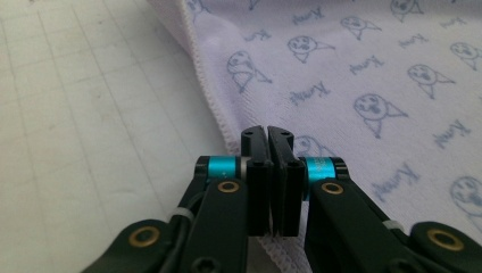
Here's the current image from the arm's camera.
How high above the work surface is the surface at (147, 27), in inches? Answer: 0.0
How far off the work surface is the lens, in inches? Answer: 4.0
